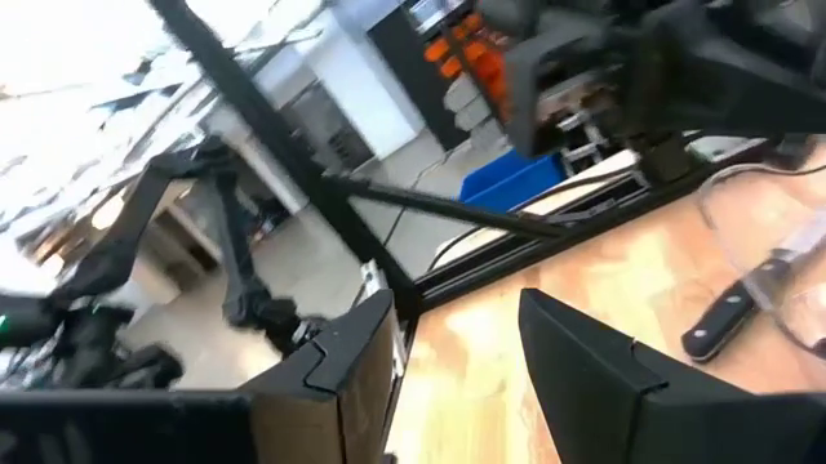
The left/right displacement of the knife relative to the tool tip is 218 millimeters to the right.
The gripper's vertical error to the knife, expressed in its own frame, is 99 millimeters down.
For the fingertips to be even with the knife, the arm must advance 159 millimeters.
